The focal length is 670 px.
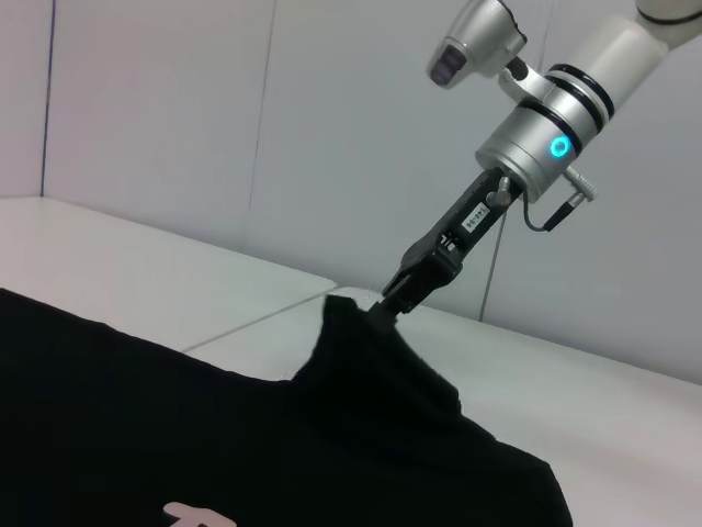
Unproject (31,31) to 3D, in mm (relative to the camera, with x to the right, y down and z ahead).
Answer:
(-458, -347, 992)

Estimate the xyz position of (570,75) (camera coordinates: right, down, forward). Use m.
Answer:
(0.164, -0.139, 0.487)

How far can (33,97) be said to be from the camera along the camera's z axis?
1025 millimetres

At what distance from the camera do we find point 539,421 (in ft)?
1.924

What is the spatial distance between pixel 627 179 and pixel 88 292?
61.1 centimetres

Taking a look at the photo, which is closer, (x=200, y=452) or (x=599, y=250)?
(x=200, y=452)

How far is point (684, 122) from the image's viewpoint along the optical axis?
74.0 cm

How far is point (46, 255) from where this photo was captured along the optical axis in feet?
2.660

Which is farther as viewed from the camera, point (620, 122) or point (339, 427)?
point (620, 122)

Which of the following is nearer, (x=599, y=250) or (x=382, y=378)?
(x=382, y=378)

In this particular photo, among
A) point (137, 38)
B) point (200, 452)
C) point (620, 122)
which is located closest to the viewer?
point (200, 452)

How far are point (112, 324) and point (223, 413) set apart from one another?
19.8 cm

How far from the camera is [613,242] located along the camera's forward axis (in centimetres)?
78.6

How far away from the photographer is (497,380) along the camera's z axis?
664 mm

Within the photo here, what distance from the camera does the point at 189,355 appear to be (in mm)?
603

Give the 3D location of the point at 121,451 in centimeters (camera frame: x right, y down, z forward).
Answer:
(-14.3, 11.9, 43.4)

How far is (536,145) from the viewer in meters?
0.485

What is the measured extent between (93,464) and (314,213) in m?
0.565

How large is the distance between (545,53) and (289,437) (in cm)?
55.6

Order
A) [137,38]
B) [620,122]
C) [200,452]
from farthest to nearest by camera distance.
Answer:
[137,38] > [620,122] > [200,452]

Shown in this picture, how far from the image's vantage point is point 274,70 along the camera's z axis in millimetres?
916

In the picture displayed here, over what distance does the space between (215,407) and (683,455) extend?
39.1cm

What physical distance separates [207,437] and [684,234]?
1.901 feet
